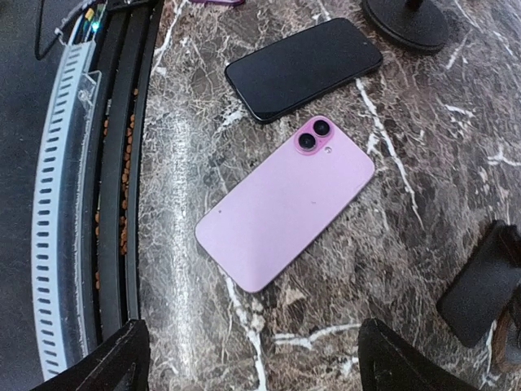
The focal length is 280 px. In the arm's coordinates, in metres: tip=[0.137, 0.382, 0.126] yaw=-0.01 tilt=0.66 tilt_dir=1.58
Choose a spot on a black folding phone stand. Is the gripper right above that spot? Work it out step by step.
Black folding phone stand: at (411, 24)
Going straight down, the gripper lands at: (257, 295)
Error right in the image ≈ 0.171 m
Error up in the image ≈ 0.261 m
Image right, in the arm's axes = (cos(yaw), sin(yaw)) = (cos(-0.01), sin(-0.01)) = (1.000, -0.010)
Image up, in the arm's axes = (-sin(yaw), cos(yaw)) = (0.010, 1.000)
Move = error right · image right + error up · image up = 0.171 · (1.000, -0.010) + 0.261 · (0.010, 1.000) = (0.174, 0.259) m
New position = tip + move = (0.137, 0.382) + (0.174, 0.259) = (0.311, 0.641) m
Length of the move = √(0.174² + 0.259²) = 0.312 m
Lined up (within 0.02 m)? 0.312 ≥ 0.02, so no
